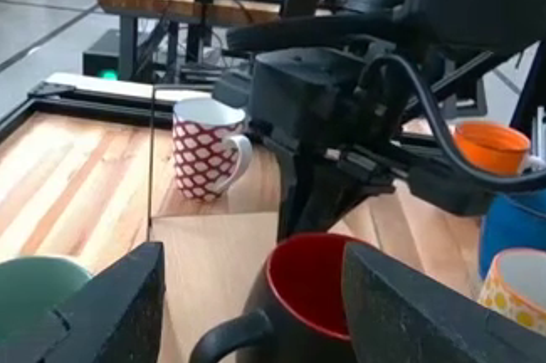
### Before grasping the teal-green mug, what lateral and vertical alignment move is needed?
15.0cm to the left / 16.6cm down

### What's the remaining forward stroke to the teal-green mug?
~23.3cm

